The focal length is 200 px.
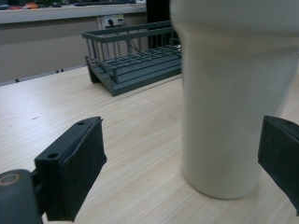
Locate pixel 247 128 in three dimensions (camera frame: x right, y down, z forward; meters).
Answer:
(0.071, 0.012, 0.140)

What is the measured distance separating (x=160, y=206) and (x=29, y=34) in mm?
1554

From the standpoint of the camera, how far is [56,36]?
147.5 cm

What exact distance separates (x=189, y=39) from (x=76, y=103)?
0.283 m

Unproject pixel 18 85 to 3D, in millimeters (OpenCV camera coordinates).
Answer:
(-289, -59, 470)

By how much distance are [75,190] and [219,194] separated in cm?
14.0

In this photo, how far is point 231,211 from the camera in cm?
16.5

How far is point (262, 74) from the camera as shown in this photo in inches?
4.74

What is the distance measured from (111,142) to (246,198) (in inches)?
6.49

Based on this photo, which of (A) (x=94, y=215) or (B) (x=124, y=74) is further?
(B) (x=124, y=74)

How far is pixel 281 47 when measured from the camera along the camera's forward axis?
0.362ft

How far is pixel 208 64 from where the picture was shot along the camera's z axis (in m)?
0.128

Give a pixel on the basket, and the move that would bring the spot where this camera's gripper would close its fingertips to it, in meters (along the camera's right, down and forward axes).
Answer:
(131, 58), offset (-0.059, -0.130, 0.355)

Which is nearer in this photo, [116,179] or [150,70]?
[116,179]

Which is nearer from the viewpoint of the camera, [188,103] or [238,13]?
[238,13]

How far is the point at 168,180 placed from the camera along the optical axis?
200 millimetres

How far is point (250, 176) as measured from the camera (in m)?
0.165

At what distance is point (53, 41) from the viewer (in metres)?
1.476
